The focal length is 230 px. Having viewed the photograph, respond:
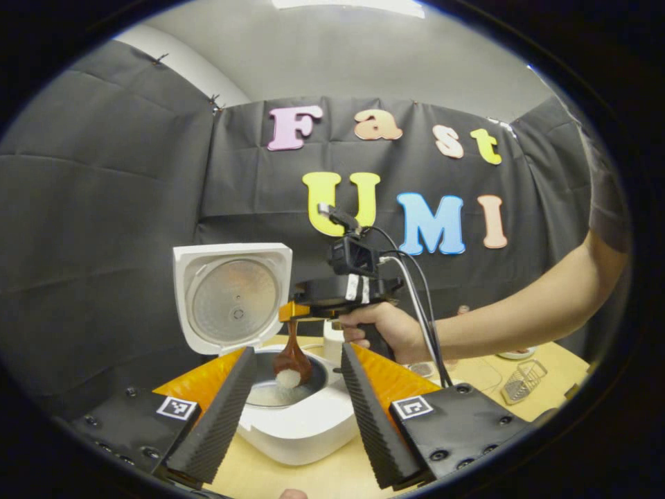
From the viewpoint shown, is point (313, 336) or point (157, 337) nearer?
point (157, 337)

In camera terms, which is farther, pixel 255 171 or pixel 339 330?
pixel 255 171

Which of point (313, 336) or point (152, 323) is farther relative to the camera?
point (313, 336)

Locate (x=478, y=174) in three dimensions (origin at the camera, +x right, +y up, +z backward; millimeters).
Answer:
(838, 463, -974)

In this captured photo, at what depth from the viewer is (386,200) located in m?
0.969

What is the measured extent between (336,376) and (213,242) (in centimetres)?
87.8

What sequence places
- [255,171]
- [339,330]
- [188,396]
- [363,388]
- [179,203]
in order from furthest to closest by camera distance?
[255,171], [179,203], [339,330], [363,388], [188,396]

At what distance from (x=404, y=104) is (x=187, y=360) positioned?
1.937 meters

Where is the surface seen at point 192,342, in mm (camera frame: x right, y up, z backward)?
(-272, -214, -341)

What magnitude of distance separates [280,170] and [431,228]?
769mm

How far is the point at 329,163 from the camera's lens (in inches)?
38.42

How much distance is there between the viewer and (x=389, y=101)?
0.979 m

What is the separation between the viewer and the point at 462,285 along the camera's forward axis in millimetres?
963

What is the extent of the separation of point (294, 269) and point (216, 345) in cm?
59.6

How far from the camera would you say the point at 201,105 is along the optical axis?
81.8cm

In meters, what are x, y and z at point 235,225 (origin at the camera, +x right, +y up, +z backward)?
(-0.443, 0.128, -0.943)

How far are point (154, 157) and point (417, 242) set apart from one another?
1.234 metres

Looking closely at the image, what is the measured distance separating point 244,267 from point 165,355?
770 millimetres

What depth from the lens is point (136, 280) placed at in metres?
0.576

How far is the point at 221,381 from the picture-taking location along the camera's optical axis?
0.089 metres

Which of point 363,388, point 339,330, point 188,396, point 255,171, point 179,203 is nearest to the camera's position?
point 188,396

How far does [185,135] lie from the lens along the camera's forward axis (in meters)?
0.770

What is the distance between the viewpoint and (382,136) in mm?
977
